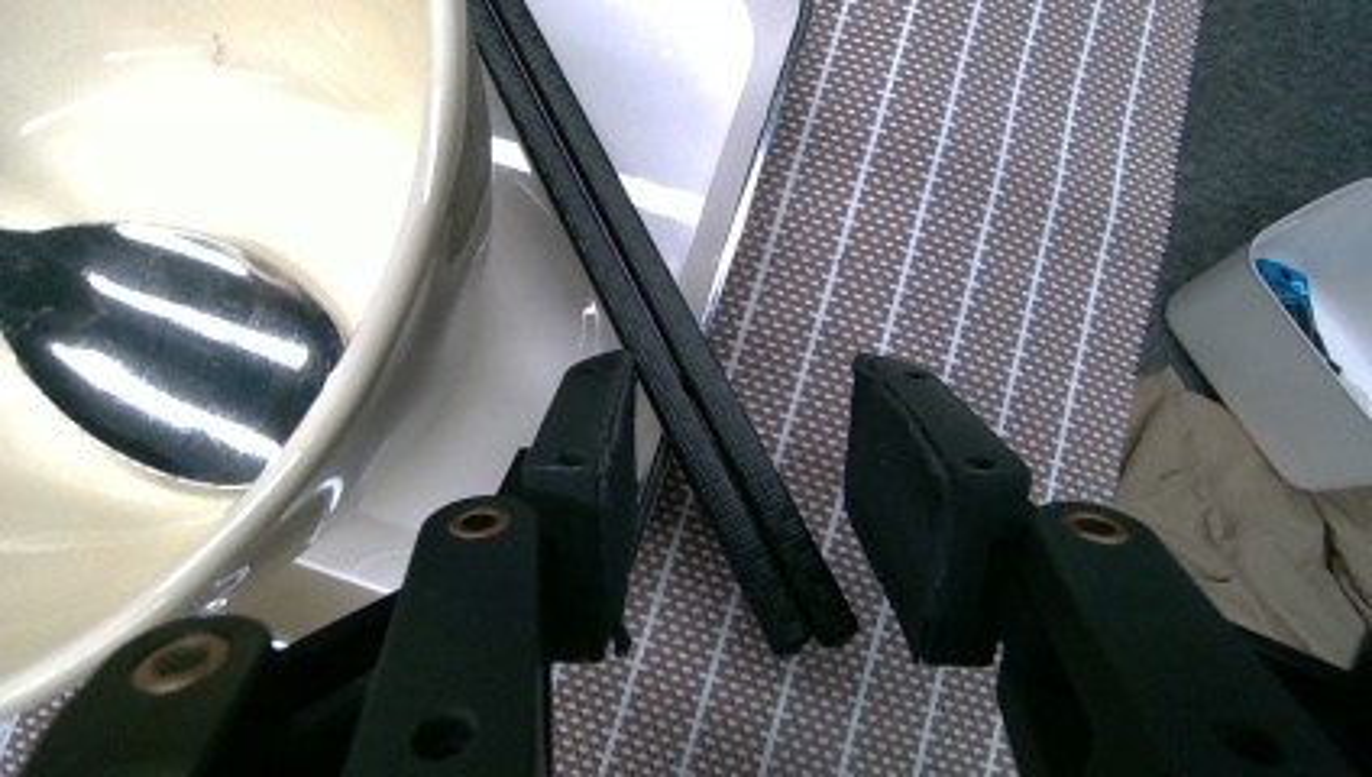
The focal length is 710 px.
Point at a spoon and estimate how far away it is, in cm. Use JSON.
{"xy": [179, 348], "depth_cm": 10.1}
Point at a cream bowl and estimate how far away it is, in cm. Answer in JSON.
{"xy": [270, 124], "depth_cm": 12.8}
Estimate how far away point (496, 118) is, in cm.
13.7
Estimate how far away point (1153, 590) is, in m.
0.061
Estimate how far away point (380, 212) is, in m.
0.130
